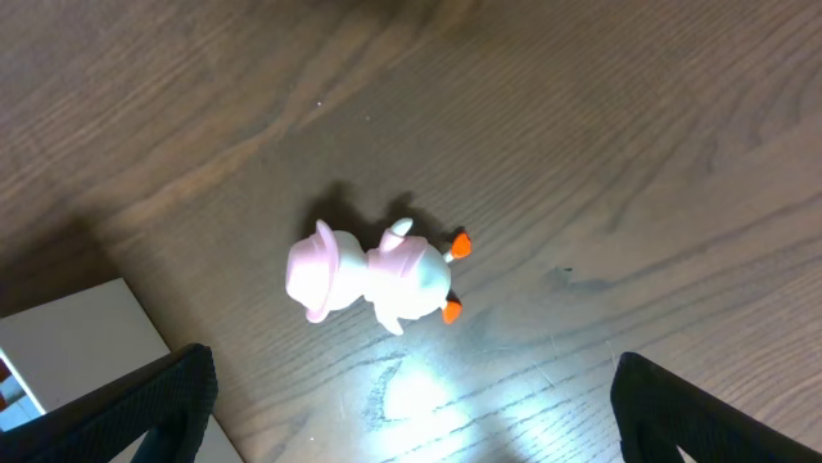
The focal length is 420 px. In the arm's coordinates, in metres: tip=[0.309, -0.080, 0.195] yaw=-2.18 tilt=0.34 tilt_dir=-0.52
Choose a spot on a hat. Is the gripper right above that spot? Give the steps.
Hat: pixel (315, 252)
Spot straight below the gripper: (417, 263)
Error right in the picture ≈ -0.062 m
Error up in the picture ≈ 0.007 m
Picture right, in the arm's axes = (cos(yaw), sin(yaw)) = (cos(-2.18), sin(-2.18)) = (-0.572, -0.820)
Picture up, in the arm's axes = (-sin(yaw), cos(yaw)) = (0.820, -0.572)
Move = error right × picture right + error up × picture up = -0.062 × (-0.572, -0.820) + 0.007 × (0.820, -0.572) = (0.041, 0.047) m
Goal = tip + move = (0.309, -0.080) + (0.041, 0.047) = (0.350, -0.033) m
Distance to move = √(0.041² + 0.047²) = 0.062 m
Lined up (within 0.02 m)? 0.062 ≥ 0.02, so no
